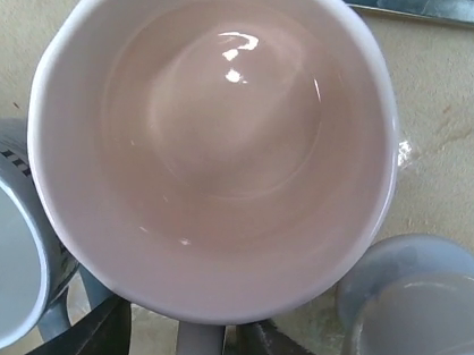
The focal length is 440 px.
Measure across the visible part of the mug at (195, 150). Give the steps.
Real size ≈ 8.6 cm
Edge pixels: (76, 255), (353, 13)
Size in the image = √((353 − 76)² + (255 − 13)²) = 368 px
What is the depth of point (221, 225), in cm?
16.2
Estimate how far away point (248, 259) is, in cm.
13.7
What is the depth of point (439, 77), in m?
0.167
